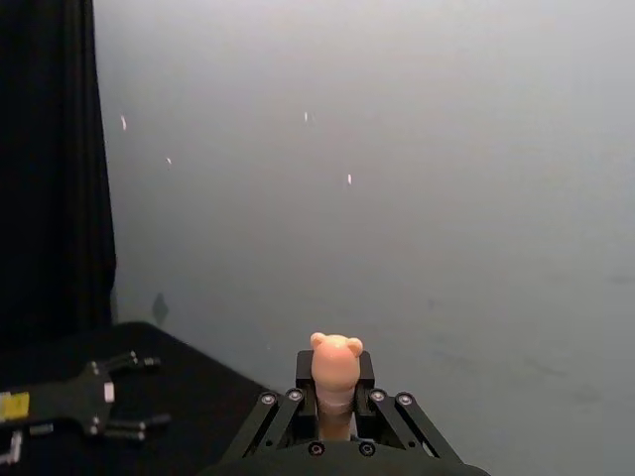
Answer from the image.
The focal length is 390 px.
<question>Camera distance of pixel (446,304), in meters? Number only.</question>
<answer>0.454</answer>
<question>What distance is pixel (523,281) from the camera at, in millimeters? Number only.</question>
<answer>400</answer>
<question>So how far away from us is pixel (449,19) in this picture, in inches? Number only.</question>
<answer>16.3</answer>
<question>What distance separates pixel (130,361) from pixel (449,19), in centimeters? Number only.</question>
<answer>51.4</answer>
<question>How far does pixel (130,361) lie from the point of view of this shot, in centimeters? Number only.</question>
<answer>43.7</answer>
